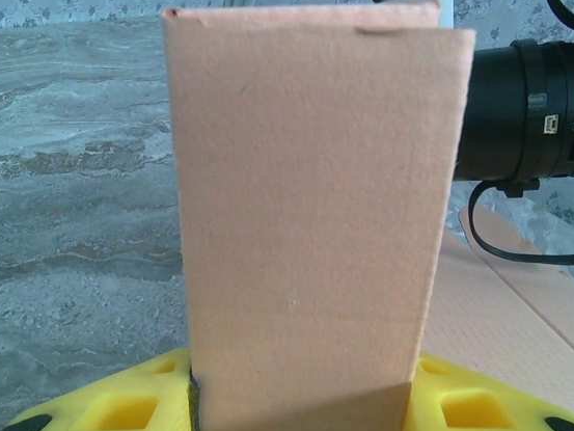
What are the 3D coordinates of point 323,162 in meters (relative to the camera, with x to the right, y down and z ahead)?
(0.005, -0.007, 0.057)

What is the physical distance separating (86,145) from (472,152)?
0.305 m

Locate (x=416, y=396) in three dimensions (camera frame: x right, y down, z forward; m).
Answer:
(0.022, 0.030, 0.067)

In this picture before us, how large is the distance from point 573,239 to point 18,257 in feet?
1.930

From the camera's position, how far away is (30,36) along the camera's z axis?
43.8 centimetres

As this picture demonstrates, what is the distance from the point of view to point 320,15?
5.0cm

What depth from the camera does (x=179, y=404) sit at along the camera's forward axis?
64 mm

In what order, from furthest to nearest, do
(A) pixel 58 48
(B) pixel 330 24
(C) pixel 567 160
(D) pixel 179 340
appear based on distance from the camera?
(A) pixel 58 48, (D) pixel 179 340, (C) pixel 567 160, (B) pixel 330 24

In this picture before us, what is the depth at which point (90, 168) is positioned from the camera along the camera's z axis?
1.067 ft

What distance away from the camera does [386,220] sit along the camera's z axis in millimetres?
59

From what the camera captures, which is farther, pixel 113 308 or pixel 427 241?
pixel 113 308

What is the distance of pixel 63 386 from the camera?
207 millimetres

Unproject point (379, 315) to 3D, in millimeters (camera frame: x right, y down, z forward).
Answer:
(15, 16, 64)

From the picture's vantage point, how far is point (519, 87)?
155 mm

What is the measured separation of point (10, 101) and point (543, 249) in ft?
1.851

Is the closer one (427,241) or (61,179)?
(427,241)

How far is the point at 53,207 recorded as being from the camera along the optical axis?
0.940ft

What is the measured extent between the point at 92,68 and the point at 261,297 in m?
0.456

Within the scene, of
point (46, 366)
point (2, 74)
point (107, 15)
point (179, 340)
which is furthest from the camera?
point (107, 15)

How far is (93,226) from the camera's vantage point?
0.936 ft

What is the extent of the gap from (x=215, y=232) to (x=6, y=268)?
0.797 feet

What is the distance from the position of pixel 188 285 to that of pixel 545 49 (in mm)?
167

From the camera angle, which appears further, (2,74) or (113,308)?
(2,74)
